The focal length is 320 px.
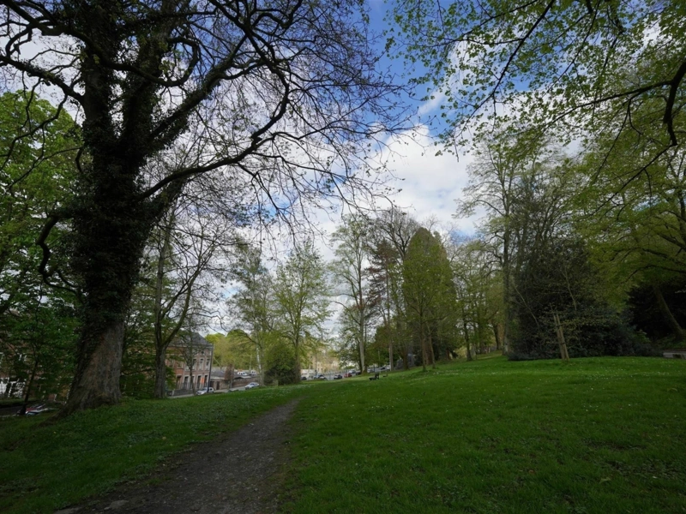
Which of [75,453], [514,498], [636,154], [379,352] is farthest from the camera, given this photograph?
[379,352]

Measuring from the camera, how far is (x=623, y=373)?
10009mm

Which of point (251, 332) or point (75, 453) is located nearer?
point (75, 453)

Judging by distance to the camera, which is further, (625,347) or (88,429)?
(625,347)

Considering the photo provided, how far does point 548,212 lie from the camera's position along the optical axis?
2106 centimetres

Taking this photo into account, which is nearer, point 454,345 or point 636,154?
point 636,154

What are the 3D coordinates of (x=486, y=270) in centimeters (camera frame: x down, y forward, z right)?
(113, 2689, 1207)

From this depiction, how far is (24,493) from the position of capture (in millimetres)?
4382

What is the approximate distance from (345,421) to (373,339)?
2947cm

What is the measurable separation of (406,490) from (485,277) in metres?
24.4

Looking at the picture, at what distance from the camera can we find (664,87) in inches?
311

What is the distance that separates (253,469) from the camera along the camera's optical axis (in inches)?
199

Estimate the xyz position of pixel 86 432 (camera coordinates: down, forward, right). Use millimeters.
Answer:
(3780, 6704, -5530)

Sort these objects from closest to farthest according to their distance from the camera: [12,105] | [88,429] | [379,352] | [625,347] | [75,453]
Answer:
[75,453]
[88,429]
[12,105]
[625,347]
[379,352]

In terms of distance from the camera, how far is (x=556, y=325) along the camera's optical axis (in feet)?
49.1

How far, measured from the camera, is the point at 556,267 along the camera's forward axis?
1955 cm

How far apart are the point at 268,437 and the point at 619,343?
2048 centimetres

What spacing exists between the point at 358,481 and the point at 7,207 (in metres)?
16.7

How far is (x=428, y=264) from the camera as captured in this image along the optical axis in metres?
19.3

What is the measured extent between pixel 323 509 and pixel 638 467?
153 inches

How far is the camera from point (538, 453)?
14.9 ft

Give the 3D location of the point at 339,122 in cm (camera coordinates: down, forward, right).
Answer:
(-282, 662, -6)

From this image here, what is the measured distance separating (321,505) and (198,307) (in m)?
18.1
